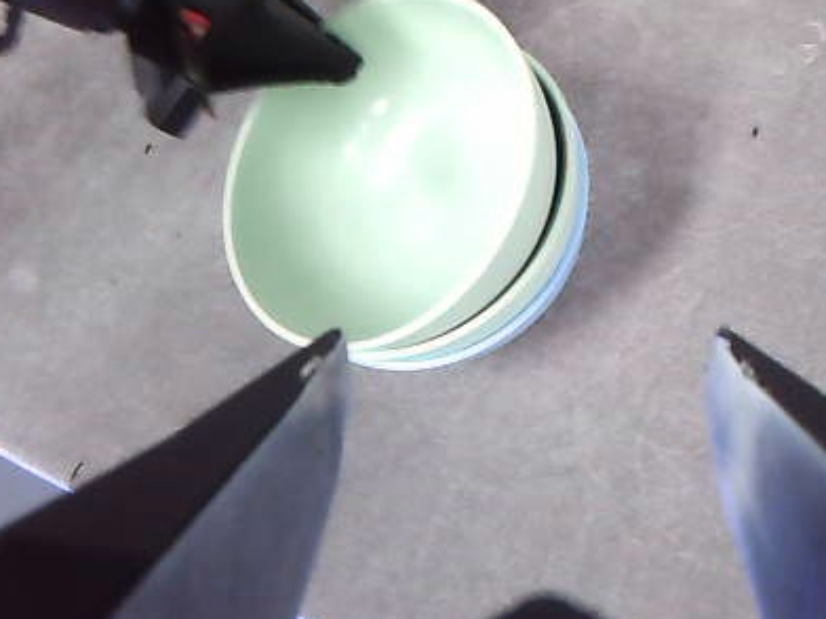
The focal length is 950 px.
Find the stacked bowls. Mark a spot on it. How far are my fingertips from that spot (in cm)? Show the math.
Where the fingertips would meet: pixel (538, 399), depth ≈ 12.3 cm
Stacked bowls: pixel (401, 177), depth ≈ 40.1 cm
Ahead = object depth − fingertip depth = 40.1 − 12.3 = 27.8 cm
Right of the fingertips ≈ -5.6 cm
Down from the fingertips ≈ -2.7 cm
Straight-line distance = √(ahead² + right² + down²) = √(27.8² + (-5.6)² + (-2.7)²) = 28.5 cm
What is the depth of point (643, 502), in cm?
36.0
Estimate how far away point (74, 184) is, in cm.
48.4
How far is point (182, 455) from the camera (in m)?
0.092
